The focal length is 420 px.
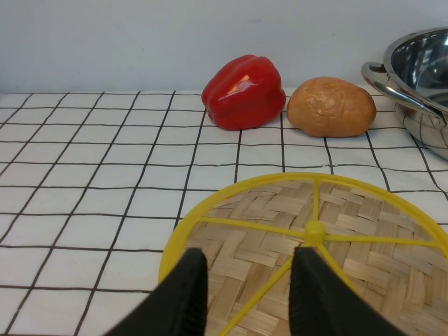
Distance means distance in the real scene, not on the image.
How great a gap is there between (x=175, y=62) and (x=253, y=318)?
35.6 centimetres

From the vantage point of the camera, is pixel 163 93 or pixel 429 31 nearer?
pixel 429 31

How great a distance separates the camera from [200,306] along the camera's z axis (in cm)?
9.9

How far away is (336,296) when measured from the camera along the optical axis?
87 millimetres

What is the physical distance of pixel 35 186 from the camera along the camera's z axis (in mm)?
405

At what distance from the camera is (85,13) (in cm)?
49.7

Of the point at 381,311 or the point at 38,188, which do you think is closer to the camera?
the point at 381,311

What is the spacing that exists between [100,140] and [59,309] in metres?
0.216

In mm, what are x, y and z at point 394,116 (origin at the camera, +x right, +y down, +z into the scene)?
(194, -59, 475)

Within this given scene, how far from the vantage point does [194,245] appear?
1.055ft

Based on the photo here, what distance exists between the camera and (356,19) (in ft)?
1.628

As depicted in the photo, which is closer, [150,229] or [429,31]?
[150,229]

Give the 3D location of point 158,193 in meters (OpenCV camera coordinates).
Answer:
(-0.060, 0.023, 0.390)

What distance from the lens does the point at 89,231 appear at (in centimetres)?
35.3

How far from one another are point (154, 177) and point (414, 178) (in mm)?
246

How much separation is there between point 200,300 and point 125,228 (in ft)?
0.878

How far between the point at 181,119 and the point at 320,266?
0.408 metres

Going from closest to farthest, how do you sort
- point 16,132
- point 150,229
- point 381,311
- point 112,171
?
point 381,311 → point 150,229 → point 112,171 → point 16,132

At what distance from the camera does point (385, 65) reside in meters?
0.427

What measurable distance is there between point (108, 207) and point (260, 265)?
15.1 cm

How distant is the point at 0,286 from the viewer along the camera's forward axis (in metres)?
0.312

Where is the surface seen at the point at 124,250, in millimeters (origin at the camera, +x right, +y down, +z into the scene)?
(-78, 65, 334)

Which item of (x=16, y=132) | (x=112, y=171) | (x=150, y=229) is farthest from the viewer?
(x=16, y=132)
